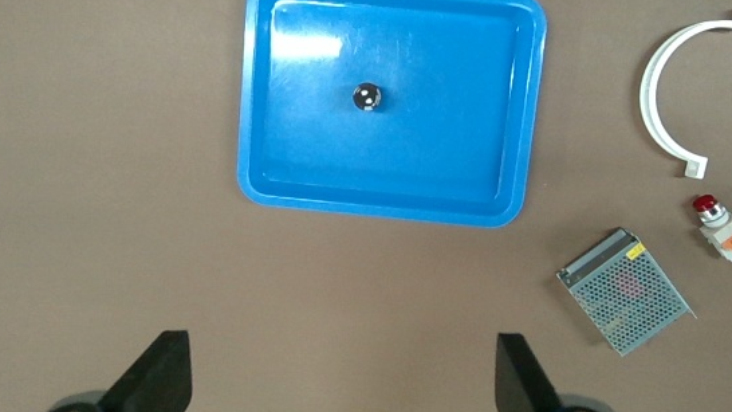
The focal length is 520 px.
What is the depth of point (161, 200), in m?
0.642
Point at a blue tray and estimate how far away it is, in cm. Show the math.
Position in the image: (449, 58)
Opposite edges: (243, 86), (533, 112)
Span in the image = sqrt((533 - 243)^2 + (112 - 86)^2) = 291 px
Real span ≈ 33.1 cm
Depth = focal length * real span / span in the image = 520 * 33.1 / 291 = 59.1 cm
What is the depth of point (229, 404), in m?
0.681
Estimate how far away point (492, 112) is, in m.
0.615
